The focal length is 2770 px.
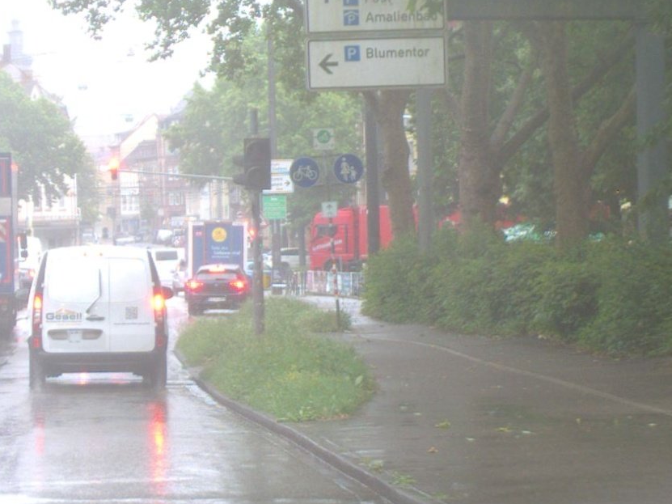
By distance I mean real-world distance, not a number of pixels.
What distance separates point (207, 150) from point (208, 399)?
3224 millimetres

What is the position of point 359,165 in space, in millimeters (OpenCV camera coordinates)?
(443, -1639, 52841)

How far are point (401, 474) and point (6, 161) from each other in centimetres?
3959

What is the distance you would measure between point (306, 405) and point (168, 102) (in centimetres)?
1089

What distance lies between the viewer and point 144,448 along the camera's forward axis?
112ft

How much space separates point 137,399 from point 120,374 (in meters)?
0.76

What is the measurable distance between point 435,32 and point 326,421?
12883 millimetres

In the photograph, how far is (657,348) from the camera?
113ft

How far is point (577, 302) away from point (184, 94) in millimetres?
7245

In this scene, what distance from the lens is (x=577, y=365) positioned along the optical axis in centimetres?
3569

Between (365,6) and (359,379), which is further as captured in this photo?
(365,6)

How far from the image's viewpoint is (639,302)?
1358 inches

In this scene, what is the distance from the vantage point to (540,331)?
144ft

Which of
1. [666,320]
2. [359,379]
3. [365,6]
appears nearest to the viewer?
[359,379]

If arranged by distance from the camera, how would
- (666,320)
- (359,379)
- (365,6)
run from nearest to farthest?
(359,379)
(666,320)
(365,6)

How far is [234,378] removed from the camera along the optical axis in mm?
34831

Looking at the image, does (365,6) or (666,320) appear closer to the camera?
(666,320)

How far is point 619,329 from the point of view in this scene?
3569 centimetres

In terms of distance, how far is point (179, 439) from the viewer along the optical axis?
1342 inches

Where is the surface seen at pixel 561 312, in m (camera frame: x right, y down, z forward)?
(3.39, 0.90, 41.89)

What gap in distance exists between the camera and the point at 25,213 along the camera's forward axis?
57.4m

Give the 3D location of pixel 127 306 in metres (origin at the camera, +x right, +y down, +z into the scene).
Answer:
(-2.56, 0.66, 34.08)
